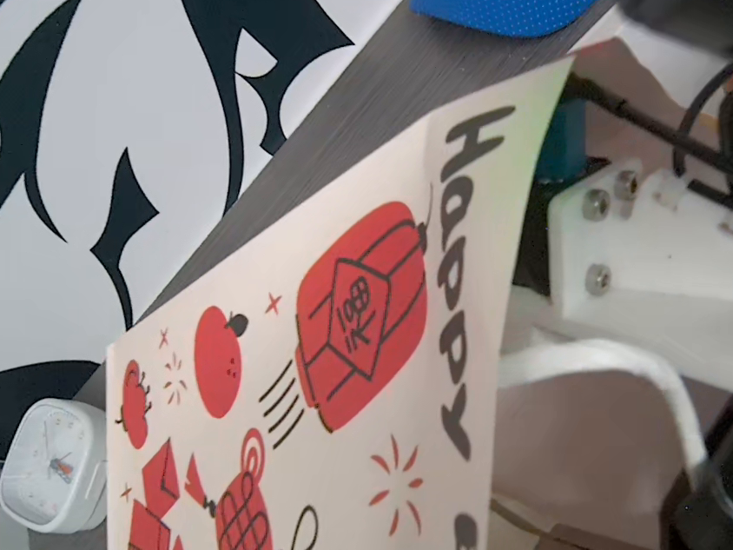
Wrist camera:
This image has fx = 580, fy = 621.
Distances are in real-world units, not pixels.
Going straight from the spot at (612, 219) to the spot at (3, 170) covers 0.50 metres.
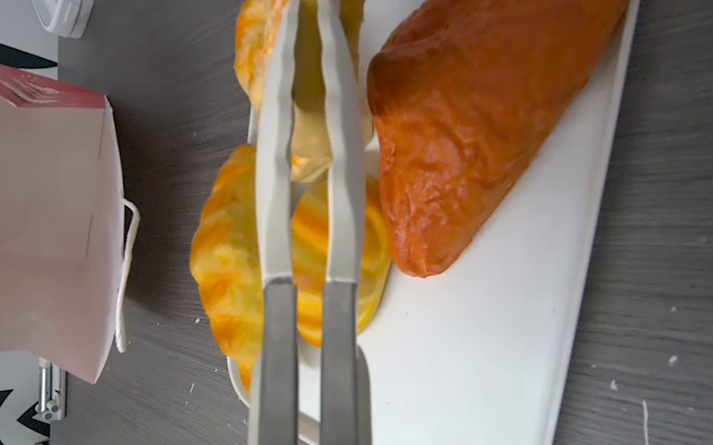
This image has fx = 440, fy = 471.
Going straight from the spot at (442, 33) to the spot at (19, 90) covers 0.29 metres.
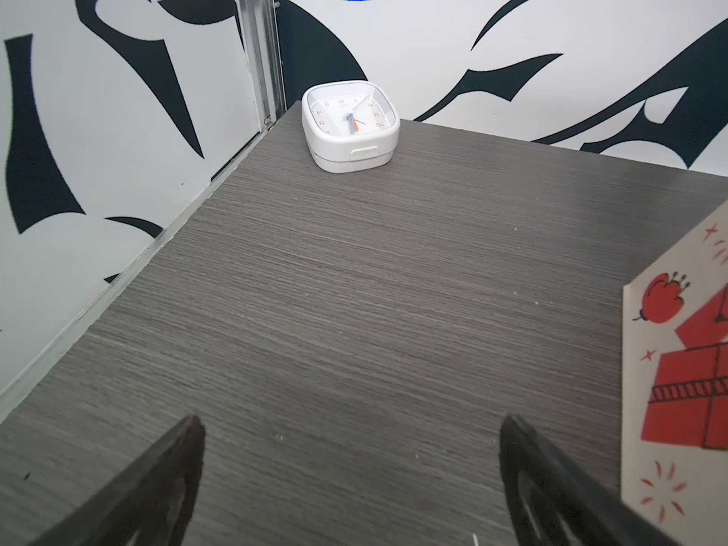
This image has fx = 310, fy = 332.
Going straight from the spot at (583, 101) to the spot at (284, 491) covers 0.46 metres.
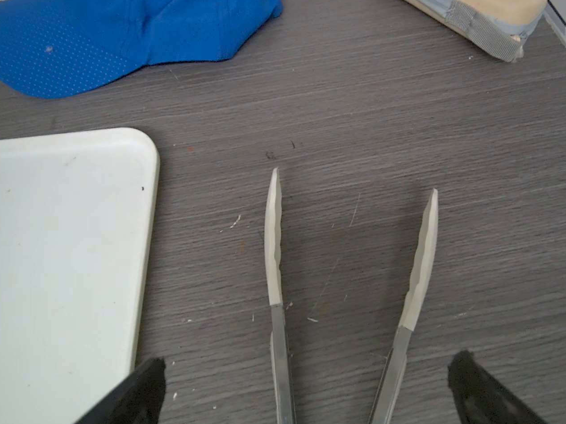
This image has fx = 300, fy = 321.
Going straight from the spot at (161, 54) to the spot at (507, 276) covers 0.34 metres.
